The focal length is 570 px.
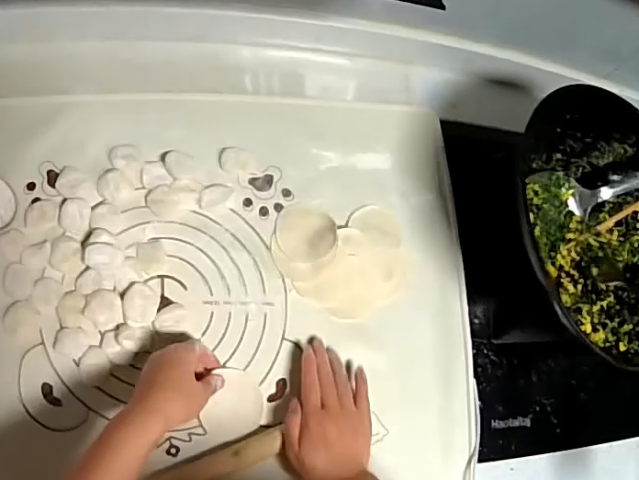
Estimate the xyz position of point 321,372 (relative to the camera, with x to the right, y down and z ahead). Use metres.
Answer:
(0.004, 0.135, 0.574)

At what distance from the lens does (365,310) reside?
625mm

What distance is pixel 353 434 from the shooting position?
0.537 m

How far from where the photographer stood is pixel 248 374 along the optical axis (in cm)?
57.5

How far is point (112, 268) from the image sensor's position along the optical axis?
546 mm

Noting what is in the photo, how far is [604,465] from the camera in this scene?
69.6 centimetres

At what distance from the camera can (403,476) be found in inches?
23.35

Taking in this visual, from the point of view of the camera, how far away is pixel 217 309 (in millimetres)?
587

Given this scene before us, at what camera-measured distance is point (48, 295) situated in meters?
0.527

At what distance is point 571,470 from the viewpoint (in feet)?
2.202
